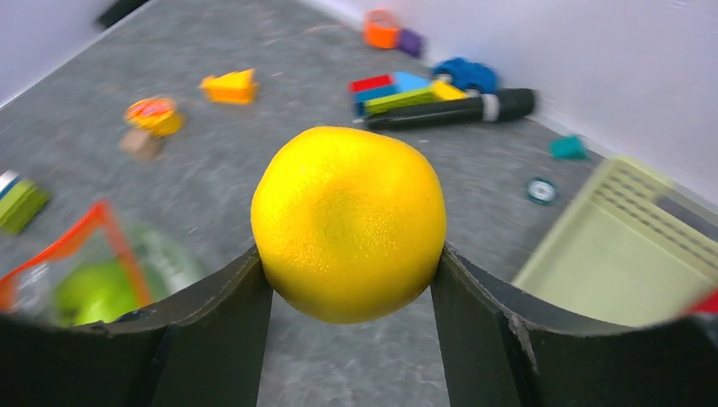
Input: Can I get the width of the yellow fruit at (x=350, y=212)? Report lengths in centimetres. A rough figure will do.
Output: 6 cm.
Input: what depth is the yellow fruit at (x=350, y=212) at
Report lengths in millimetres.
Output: 113 mm.
